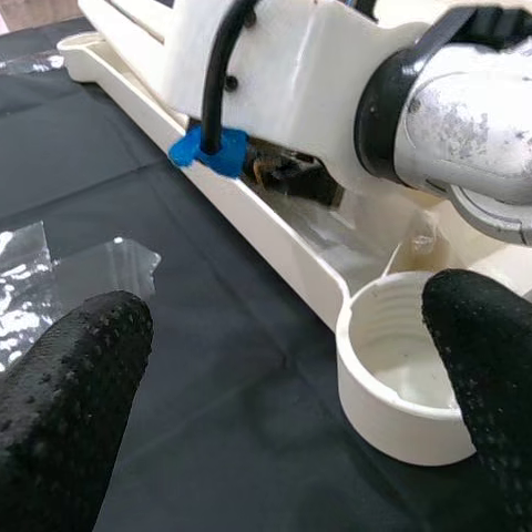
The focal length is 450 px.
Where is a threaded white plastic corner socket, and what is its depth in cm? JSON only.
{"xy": [400, 381], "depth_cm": 18.1}
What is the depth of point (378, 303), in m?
0.174
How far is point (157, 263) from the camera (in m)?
0.262
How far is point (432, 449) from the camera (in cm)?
14.6
